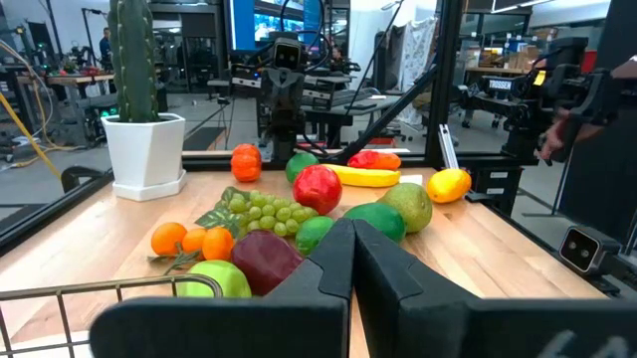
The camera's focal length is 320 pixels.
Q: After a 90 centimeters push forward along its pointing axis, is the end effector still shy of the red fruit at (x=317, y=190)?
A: No.
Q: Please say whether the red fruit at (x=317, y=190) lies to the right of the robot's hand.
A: No.
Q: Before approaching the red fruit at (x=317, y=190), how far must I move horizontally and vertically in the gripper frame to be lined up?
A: 1.8 centimeters to the left and 12.7 centimeters down.
